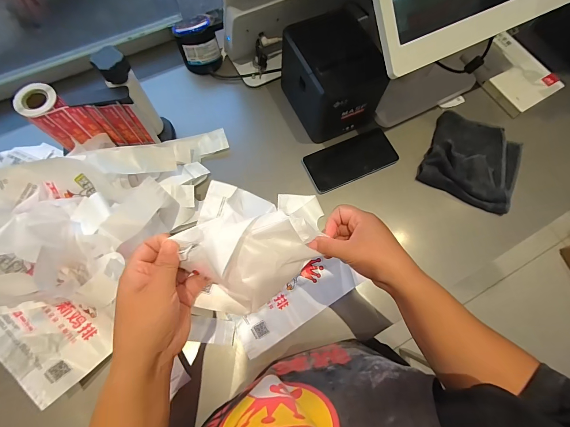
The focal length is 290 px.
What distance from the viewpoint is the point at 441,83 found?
553 mm

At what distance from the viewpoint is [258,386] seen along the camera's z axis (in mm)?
281

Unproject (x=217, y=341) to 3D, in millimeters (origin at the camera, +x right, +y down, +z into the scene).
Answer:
(-97, 186, 413)

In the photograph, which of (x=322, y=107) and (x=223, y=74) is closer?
(x=322, y=107)

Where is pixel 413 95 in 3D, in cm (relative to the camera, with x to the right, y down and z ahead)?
(24.4, -22.5, 54.5)

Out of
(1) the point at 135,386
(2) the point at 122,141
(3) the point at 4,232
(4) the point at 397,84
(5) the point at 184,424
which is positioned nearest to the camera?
(1) the point at 135,386

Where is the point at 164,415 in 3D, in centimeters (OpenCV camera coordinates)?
(-10.8, 18.1, 25.6)

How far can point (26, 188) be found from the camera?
0.409 m

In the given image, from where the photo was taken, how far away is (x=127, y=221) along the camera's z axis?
343 mm

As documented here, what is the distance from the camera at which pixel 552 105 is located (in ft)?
1.916

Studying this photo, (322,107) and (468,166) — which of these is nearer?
(322,107)

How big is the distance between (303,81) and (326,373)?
40.7 centimetres

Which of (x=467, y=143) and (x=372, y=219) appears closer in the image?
(x=372, y=219)

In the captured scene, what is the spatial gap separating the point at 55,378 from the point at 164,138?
0.377m

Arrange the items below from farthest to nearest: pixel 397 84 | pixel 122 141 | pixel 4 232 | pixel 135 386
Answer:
1. pixel 397 84
2. pixel 122 141
3. pixel 4 232
4. pixel 135 386

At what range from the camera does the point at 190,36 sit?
521 mm

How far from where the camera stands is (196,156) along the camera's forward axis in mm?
498

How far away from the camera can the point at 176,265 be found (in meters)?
0.265

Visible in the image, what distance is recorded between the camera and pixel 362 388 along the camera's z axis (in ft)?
0.848

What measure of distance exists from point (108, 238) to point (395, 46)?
0.406m

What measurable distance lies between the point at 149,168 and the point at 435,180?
0.463 meters

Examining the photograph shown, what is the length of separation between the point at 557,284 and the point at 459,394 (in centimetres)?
153.2

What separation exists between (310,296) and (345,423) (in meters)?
0.215
